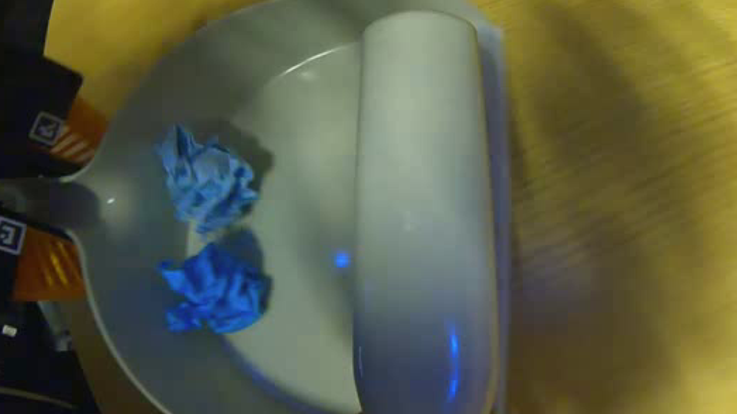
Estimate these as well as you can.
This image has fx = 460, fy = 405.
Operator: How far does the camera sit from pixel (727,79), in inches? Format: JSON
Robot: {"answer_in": 5.9}
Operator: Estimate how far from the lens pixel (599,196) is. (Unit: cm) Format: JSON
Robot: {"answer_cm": 16.8}
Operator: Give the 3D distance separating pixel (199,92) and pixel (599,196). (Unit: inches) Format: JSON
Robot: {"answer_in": 7.7}
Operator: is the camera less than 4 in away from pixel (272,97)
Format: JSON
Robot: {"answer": false}
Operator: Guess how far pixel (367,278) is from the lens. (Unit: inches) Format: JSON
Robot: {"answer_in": 4.2}
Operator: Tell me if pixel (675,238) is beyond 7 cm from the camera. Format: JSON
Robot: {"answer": true}
